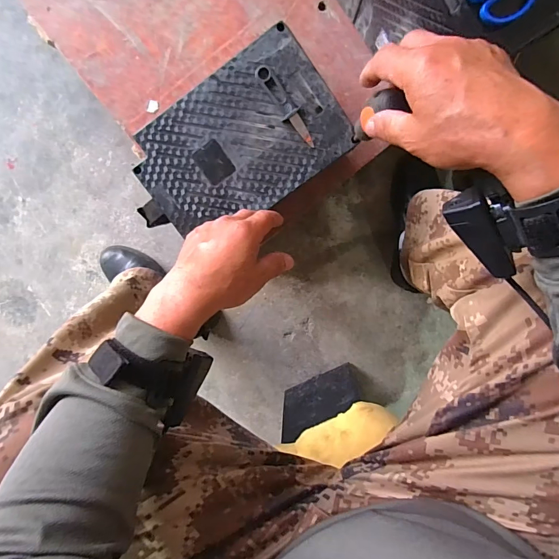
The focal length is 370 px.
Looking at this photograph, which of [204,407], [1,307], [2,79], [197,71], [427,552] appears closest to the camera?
[427,552]

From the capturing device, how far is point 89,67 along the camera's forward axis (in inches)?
23.29

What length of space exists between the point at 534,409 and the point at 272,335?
533 mm

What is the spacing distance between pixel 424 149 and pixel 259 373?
0.66m

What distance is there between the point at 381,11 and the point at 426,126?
32.7 centimetres

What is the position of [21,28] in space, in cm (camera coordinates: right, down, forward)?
(-48.3, -47.3, 68.1)

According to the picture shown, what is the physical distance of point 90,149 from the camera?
720mm

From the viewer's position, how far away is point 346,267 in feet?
2.50

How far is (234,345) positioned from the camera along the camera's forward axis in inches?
31.89

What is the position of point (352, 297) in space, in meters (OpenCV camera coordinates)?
(0.155, 0.034, 0.774)

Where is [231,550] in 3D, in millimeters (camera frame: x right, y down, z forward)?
(-45, 259, 378)

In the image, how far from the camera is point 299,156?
465 mm

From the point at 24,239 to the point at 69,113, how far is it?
10.82 inches

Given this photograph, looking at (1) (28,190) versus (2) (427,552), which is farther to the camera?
(1) (28,190)

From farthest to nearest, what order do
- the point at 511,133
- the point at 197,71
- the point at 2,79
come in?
1. the point at 2,79
2. the point at 197,71
3. the point at 511,133

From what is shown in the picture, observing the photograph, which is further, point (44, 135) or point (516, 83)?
point (44, 135)

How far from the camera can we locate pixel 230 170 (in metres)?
0.47

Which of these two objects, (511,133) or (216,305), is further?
(216,305)

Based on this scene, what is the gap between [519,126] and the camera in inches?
8.26

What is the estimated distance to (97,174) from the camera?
2.409ft

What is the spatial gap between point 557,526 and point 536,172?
1.052 feet

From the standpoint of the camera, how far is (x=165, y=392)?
320mm

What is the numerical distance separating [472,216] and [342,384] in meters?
0.53
